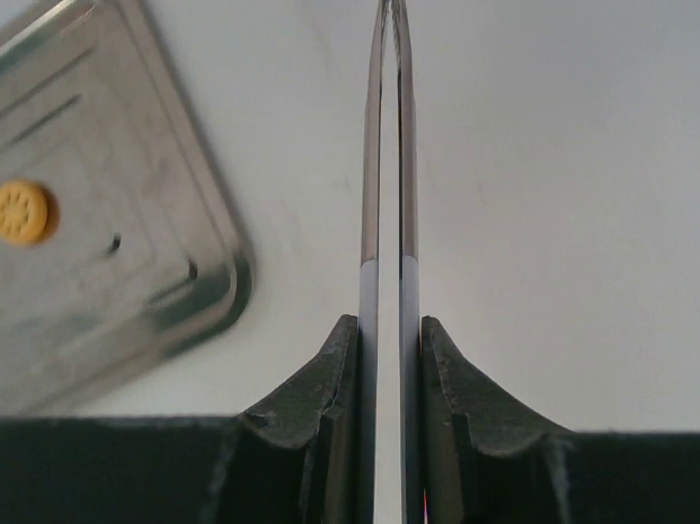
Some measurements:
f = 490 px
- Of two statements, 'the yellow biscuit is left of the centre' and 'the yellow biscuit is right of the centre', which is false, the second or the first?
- the second
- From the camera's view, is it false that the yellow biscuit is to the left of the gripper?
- no
